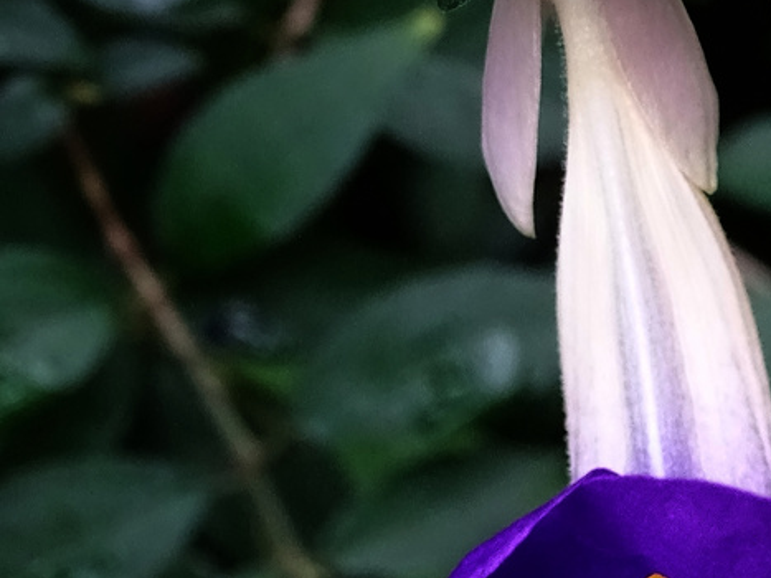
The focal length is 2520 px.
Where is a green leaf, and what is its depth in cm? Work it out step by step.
Location: (283, 142)
Opposite edges: (169, 243), (428, 10)
Size in the image = √((428 − 169)² + (243 − 10)²) = 348 px
Actual size ≈ 2.6 cm
Distance = focal length × actual size ÷ size in the image = 2520 × 2.6 ÷ 348 = 18.8 cm
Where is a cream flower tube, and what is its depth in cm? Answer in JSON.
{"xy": [633, 227], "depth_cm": 13.8}
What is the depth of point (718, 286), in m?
0.139
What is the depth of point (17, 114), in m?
0.184
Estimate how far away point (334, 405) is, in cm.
18.7
